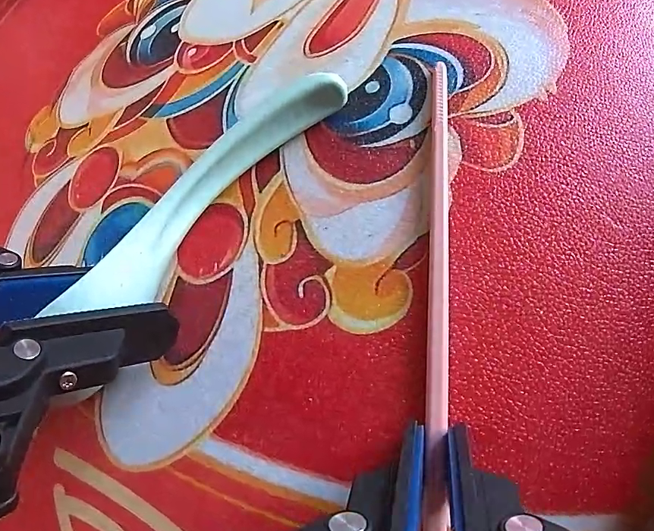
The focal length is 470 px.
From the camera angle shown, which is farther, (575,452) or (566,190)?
(566,190)

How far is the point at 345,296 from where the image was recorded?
14.0 centimetres

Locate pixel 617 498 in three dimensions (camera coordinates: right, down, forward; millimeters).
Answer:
(85, 70, 108)

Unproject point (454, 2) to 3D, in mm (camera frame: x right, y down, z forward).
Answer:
(47, -112, 169)

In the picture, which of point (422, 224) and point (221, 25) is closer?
point (422, 224)

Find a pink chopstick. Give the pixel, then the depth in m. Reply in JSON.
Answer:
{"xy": [440, 267], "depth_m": 0.134}

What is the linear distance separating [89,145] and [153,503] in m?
0.141

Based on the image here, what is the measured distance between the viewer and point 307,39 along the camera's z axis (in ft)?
0.568

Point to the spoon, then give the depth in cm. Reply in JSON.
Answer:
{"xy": [224, 161], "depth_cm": 14.8}

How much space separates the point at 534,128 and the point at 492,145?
0.018m

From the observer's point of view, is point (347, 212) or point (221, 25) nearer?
point (347, 212)

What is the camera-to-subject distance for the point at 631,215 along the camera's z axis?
0.132 m

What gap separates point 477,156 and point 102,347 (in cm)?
12.7

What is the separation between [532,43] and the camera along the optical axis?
158mm

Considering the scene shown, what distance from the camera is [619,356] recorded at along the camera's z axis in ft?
0.395

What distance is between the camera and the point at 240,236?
15.1 cm

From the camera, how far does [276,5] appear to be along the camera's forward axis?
182mm

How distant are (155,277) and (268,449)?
0.062 m

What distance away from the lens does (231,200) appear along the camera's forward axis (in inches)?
6.14
